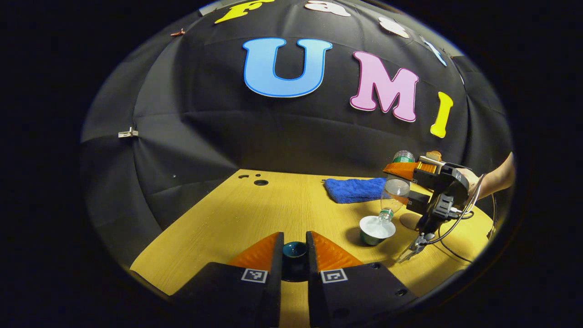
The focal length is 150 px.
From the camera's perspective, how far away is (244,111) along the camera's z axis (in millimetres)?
170

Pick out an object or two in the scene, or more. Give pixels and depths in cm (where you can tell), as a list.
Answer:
- folded blue cloth (356, 190): 16.2 cm
- round brown coaster (411, 221)
- bottle (392, 193)
- wooden table (255, 214): 11.8 cm
- small dark teacup lid (295, 249)

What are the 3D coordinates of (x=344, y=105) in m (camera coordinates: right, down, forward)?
(0.068, -0.090, 0.163)

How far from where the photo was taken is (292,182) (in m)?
0.19

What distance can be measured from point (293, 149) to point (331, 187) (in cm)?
7.8

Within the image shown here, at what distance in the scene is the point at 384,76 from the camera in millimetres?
139

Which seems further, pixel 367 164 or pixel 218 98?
pixel 367 164

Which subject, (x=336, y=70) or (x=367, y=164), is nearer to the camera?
(x=336, y=70)

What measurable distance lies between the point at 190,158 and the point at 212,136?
5.3cm

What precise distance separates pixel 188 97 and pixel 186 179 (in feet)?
0.48

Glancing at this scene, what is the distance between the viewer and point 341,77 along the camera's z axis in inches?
5.79

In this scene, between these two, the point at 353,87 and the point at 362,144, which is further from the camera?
the point at 362,144

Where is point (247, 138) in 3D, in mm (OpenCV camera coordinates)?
(-61, -45, 189)

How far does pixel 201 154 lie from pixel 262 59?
0.18 m

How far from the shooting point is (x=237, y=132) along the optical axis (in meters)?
0.18

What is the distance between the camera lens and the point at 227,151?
19.9 centimetres

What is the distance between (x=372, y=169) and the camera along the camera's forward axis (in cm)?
20.8

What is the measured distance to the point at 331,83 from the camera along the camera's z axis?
151 mm
